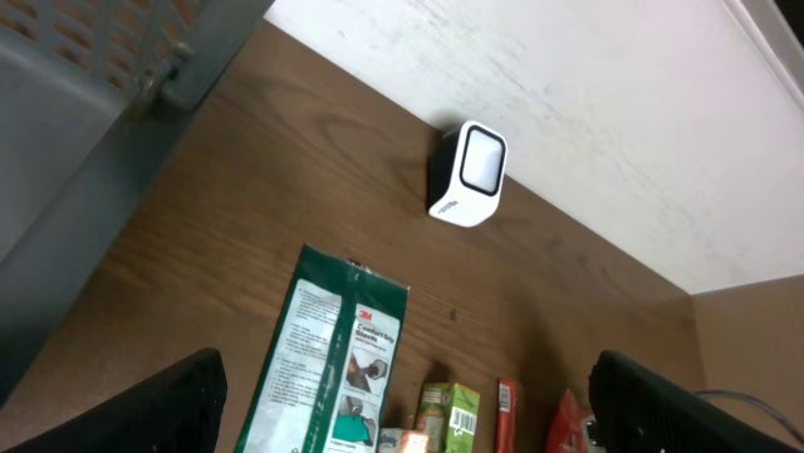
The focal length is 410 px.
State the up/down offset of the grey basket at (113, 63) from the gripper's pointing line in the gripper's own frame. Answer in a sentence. The gripper's vertical error to the grey basket at (113, 63), expressed in its own frame, is 4.8 cm up.
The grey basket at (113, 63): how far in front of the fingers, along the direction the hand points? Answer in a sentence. In the pointing direction, the distance still to close between the jaws and the grey basket at (113, 63) is 26.9 cm.
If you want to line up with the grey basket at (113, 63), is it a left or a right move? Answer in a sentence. To bring the tool in line with the grey basket at (113, 63), nudge it left.
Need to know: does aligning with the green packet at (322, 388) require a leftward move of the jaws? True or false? true
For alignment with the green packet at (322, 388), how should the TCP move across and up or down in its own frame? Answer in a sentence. The sideways and vertical offset from the gripper's axis to the green packet at (322, 388) is 7.9 cm left and 23.7 cm down.
